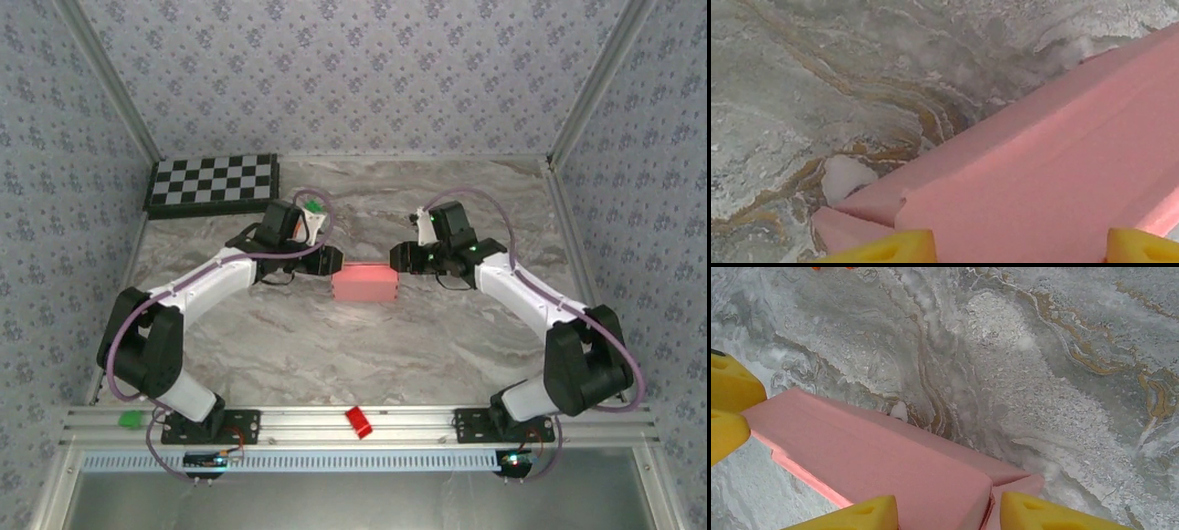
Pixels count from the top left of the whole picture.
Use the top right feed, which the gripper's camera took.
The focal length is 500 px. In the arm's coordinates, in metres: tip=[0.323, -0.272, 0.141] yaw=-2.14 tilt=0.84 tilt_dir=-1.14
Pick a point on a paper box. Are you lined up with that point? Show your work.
Paper box: pixel (1108, 147)
Where the gripper would land if lowered straight down: (1009, 256)
Error right in the picture ~ 0.032 m
Error up in the picture ~ 0.023 m
Picture right, in the arm's axes = (cos(yaw), sin(yaw)) = (cos(-2.14), sin(-2.14)) = (-0.539, -0.842)
Picture up, in the arm's axes = (-sin(yaw), cos(yaw)) = (0.842, -0.539)
Move = error right * picture right + error up * picture up = 0.032 * (-0.539, -0.842) + 0.023 * (0.842, -0.539) = (0.002, -0.039) m
Target = tip + move = (0.323, -0.272) + (0.002, -0.039) = (0.325, -0.311) m
Distance to move = sqrt(0.002**2 + (-0.039)**2) = 0.039 m
Lined up (within 0.02 m)? 0.039 >= 0.02, so no
